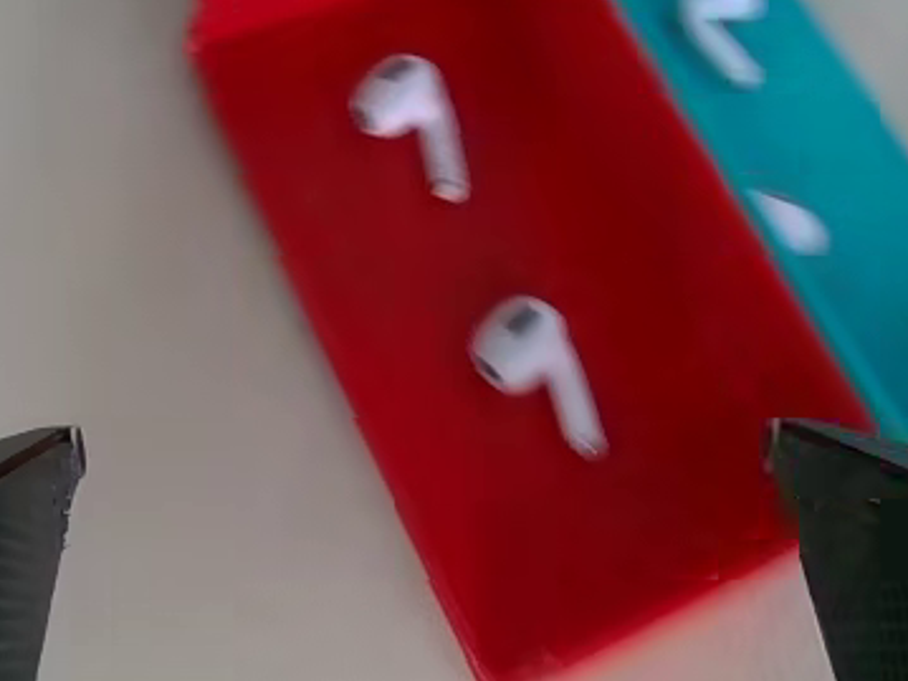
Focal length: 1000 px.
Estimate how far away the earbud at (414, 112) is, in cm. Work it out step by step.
True size ≈ 2.9 cm
Endpoints: (370, 72), (462, 155)
Size in the image = √((462 − 370)² + (155 − 72)²) = 124 px
Depth = focal length × true size / size in the image = 1000 × 2.9 / 124 = 23.4 cm
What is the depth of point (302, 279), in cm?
22.1
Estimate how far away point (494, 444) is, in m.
0.21
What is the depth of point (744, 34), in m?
0.26
